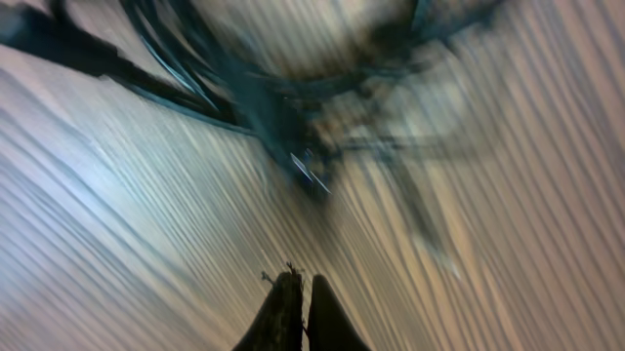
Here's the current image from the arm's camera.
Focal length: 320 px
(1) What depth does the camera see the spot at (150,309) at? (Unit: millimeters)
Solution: 201
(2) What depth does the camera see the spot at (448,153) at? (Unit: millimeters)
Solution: 181
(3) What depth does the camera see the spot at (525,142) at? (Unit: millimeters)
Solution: 181
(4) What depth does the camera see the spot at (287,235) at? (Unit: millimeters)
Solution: 191
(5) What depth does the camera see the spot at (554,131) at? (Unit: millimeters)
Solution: 180
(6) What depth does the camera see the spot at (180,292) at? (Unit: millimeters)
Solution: 199
